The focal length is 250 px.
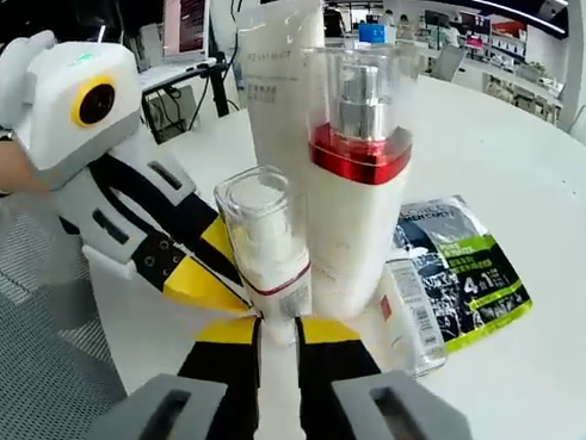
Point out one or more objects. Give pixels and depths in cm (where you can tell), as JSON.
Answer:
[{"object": "small pump bottle", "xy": [264, 241], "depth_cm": 8.4}, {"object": "white tube", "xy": [281, 74], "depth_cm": 9.9}, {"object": "tall pump bottle", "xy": [361, 175], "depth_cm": 8.7}, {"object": "clear bottle", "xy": [412, 315]}]

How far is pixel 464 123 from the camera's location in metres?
0.42

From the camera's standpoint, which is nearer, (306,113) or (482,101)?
(306,113)

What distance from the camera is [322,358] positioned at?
7.6cm

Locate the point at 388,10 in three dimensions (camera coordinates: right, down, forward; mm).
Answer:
(2081, -4301, 3581)

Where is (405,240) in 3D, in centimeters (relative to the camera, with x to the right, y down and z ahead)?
(10.2, 1.9, 21.3)

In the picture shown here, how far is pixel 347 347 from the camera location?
8.0 cm

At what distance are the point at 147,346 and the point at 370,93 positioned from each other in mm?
214

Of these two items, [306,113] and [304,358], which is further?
[306,113]

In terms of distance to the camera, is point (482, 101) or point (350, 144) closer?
point (350, 144)

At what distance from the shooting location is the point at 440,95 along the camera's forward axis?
0.58 m

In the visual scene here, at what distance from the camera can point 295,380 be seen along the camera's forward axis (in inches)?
5.41

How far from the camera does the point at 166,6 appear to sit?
1.527ft

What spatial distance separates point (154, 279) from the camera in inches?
4.33

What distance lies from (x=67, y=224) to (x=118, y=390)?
5.18 inches

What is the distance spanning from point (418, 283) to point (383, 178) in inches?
4.05

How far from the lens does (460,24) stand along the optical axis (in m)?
2.69

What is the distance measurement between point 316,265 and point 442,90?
821 mm
